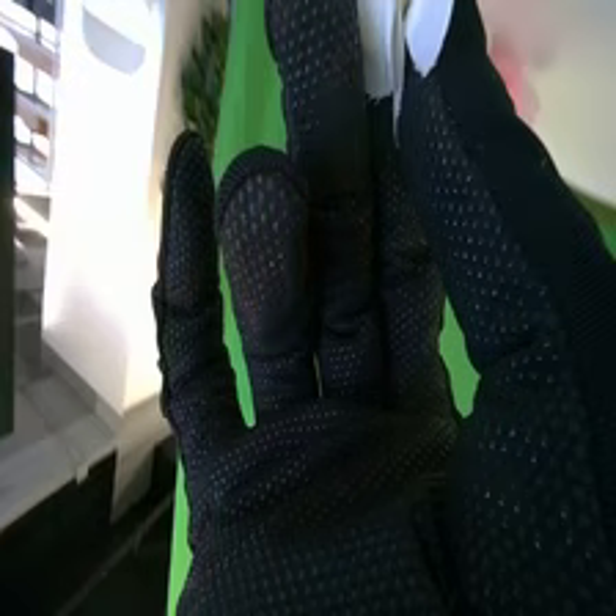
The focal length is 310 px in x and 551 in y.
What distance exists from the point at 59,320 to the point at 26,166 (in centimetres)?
208.3

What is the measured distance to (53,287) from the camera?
3.289 meters

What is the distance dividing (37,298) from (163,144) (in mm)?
2725

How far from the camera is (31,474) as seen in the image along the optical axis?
2694 mm

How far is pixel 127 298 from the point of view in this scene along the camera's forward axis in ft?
10.070

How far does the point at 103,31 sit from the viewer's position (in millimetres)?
2499

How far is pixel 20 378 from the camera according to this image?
327.9 centimetres

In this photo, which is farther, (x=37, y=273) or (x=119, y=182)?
(x=37, y=273)

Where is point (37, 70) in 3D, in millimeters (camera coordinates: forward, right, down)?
(4184, -3716, -1795)

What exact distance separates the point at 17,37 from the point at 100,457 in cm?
364.5

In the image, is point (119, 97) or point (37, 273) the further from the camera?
point (37, 273)

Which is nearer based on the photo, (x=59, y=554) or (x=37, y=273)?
(x=59, y=554)

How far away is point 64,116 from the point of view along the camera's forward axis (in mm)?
3081

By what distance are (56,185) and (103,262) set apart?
71.0 centimetres

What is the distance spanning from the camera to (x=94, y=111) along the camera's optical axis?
298.7cm

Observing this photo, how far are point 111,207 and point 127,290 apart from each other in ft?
1.572

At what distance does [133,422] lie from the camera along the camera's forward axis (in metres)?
3.359

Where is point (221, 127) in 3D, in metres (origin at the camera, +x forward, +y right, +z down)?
(0.828, -0.240, -0.267)

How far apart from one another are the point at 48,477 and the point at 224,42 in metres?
2.848

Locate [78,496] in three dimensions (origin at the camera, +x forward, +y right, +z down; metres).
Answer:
(2.963, -2.241, 1.036)

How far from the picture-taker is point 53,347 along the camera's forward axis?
3.349 metres
